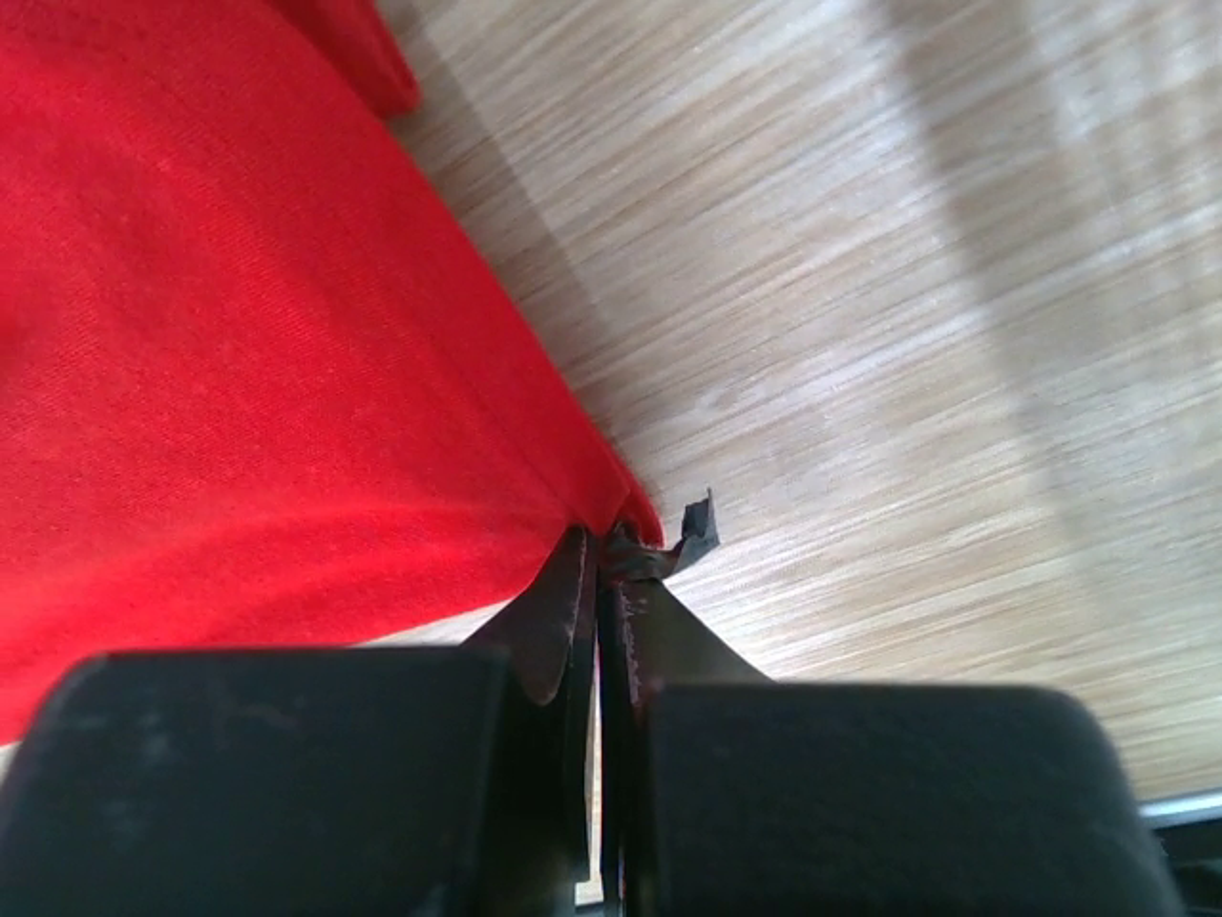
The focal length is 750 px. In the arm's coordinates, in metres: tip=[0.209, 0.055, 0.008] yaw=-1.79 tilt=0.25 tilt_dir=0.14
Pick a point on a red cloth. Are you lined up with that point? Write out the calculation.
Red cloth: pixel (291, 428)
Going straight down, the gripper lands at: (599, 547)
Error right in the image ≈ -0.052 m
Error up in the image ≈ 0.031 m
Image right, in the arm's axes = (cos(yaw), sin(yaw)) = (cos(-1.79), sin(-1.79)) = (-0.217, -0.976)
Image up, in the arm's axes = (-sin(yaw), cos(yaw)) = (0.976, -0.217)
Move = error right · image right + error up · image up = -0.052 · (-0.217, -0.976) + 0.031 · (0.976, -0.217) = (0.042, 0.044) m
New position = tip + move = (0.209, 0.055) + (0.042, 0.044) = (0.251, 0.099) m
Distance to move = √(0.042² + 0.044²) = 0.061 m
Lined up (within 0.02 m)? 0.061 ≥ 0.02, so no
